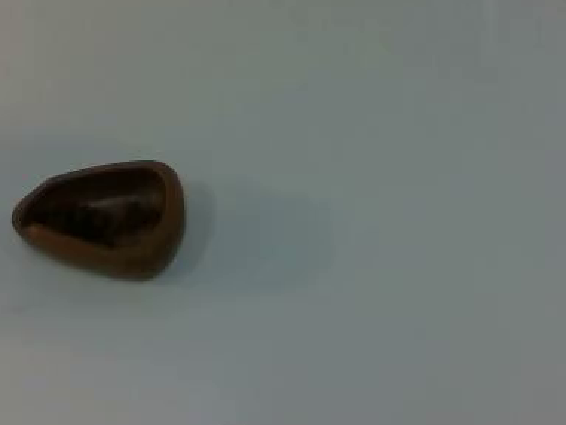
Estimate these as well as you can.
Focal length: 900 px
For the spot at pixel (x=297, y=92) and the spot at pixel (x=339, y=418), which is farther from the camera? spot at pixel (x=297, y=92)
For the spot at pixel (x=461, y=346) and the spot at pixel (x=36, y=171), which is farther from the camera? spot at pixel (x=36, y=171)
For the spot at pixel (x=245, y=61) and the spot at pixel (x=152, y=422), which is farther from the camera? spot at pixel (x=245, y=61)
